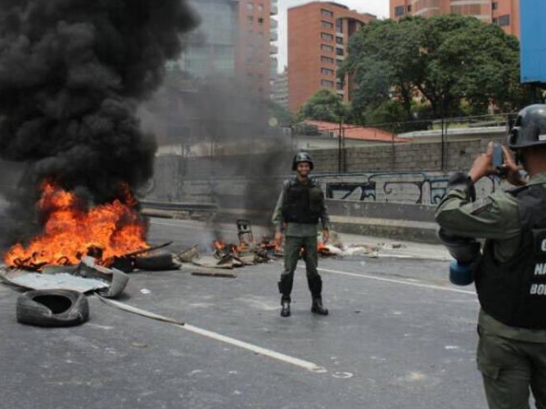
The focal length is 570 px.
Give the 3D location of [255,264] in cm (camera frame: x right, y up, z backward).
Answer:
(-28, -100, -959)

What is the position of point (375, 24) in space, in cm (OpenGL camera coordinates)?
(839, 1480, -4630)

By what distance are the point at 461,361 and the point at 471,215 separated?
2661 millimetres

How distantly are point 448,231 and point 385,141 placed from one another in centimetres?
1816

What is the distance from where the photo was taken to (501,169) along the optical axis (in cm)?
225

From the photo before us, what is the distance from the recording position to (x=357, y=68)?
150ft

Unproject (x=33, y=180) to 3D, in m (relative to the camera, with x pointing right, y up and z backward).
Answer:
(-4.46, 0.45, -10.86)

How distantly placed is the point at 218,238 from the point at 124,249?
3.13 m

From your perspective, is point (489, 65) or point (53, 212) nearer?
point (53, 212)

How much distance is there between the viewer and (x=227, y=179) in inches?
618

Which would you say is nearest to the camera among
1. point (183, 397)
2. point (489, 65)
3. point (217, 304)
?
point (183, 397)

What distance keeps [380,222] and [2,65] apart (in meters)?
8.95

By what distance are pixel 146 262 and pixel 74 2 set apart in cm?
644

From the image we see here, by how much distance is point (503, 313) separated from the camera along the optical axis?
7.00ft

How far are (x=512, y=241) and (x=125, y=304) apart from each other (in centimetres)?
505

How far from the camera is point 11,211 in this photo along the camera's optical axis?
1117cm

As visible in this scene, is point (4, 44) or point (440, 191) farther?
point (440, 191)

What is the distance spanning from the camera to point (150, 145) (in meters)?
11.9

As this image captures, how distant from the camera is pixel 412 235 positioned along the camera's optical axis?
13.3 meters

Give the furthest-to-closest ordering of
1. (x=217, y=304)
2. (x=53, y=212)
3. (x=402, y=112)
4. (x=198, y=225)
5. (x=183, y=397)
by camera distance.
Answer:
(x=402, y=112)
(x=198, y=225)
(x=53, y=212)
(x=217, y=304)
(x=183, y=397)

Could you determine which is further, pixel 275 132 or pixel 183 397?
pixel 275 132

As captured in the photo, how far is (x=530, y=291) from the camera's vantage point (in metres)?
2.09

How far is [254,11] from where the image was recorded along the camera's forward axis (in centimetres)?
1408
